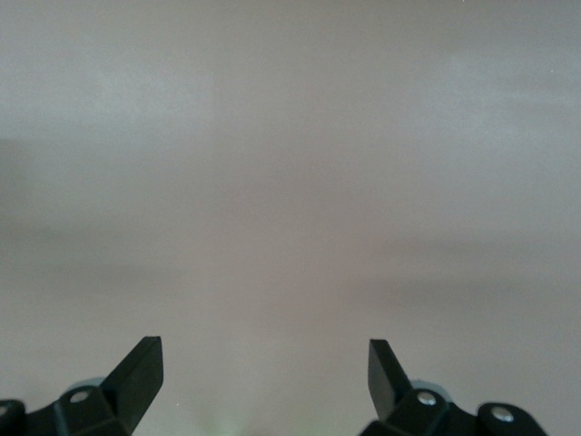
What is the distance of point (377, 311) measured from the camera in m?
0.597

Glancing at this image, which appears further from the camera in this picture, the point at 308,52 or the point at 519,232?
the point at 519,232

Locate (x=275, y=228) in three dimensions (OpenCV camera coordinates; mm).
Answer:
(-28, 15, 572)

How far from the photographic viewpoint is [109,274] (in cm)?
59.1

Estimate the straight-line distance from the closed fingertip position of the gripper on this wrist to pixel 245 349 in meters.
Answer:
0.485

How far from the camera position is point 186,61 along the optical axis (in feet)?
1.727

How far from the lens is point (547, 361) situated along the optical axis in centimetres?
61.1

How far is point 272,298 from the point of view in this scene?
59.5 centimetres

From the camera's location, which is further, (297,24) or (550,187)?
(550,187)

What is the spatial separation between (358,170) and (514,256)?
0.981 ft

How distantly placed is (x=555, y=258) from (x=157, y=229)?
2.160 ft

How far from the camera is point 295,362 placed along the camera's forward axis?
61.7cm

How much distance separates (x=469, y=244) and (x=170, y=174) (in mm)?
499

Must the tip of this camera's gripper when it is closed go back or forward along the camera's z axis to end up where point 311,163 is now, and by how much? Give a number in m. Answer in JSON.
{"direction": "forward", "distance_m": 0.389}

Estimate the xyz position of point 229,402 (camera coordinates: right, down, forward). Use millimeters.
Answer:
(-116, 333, 634)

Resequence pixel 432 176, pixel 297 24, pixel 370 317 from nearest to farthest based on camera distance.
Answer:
1. pixel 297 24
2. pixel 432 176
3. pixel 370 317

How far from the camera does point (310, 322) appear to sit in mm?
602

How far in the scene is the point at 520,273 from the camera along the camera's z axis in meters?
0.582

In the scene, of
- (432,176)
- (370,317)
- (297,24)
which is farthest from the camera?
(370,317)

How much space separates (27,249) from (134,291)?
0.624ft

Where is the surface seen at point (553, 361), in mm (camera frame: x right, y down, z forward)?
(457, 250, 611)

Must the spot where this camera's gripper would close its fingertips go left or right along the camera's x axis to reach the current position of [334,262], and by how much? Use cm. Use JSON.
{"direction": "right", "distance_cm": 8.0}

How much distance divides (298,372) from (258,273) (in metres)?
0.196

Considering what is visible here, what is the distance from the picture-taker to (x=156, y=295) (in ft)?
1.957

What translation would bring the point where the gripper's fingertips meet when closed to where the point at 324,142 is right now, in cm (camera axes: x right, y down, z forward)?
(6.0, -18.0, 38.2)

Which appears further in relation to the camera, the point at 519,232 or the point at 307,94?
the point at 519,232
